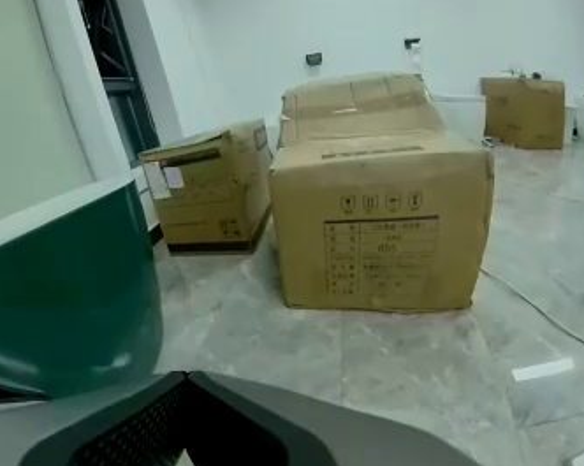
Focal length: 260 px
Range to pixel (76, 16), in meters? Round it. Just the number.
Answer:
0.80
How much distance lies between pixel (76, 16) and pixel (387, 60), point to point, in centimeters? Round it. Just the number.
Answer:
282
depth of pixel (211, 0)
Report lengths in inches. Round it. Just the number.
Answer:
92
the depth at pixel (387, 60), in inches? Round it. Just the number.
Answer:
105
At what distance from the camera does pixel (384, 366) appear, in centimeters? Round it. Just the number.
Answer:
64
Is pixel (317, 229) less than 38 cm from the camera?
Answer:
no
